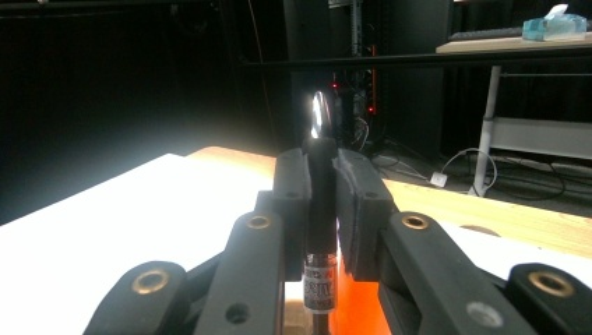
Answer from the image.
I'd like the distance from the camera to the thin black pen-like stick at column 319, row 210. Answer in a sentence.
From the lens, the thin black pen-like stick at column 319, row 210 is about 9.5 centimetres away.
Camera-wise, the spot at pixel column 542, row 240 or the spot at pixel column 106, row 157, which is closer? Answer in a sentence.
Looking at the spot at pixel column 542, row 240 and the spot at pixel column 106, row 157, the camera sits closer to the spot at pixel column 542, row 240.
What's the distance to the spot at pixel column 34, row 35 from the camera position? Answer in a sentence.
Along the camera's viewing axis, the spot at pixel column 34, row 35 is 82.9 centimetres out.
Quick one: depth of the spot at pixel column 23, row 169? Answer in a sentence.
The camera depth at the spot at pixel column 23, row 169 is 85.0 centimetres.
Identify whichever of the spot at pixel column 460, row 176 and the spot at pixel column 277, row 21 lies farther from the camera. Answer in a sentence.
Comparing how far the spot at pixel column 460, row 176 and the spot at pixel column 277, row 21 are from the camera, the farther is the spot at pixel column 460, row 176.
What's the z-distance of the spot at pixel column 249, row 265 from the camera? Answer in a sentence.
The picture puts the spot at pixel column 249, row 265 at a depth of 5.7 centimetres.
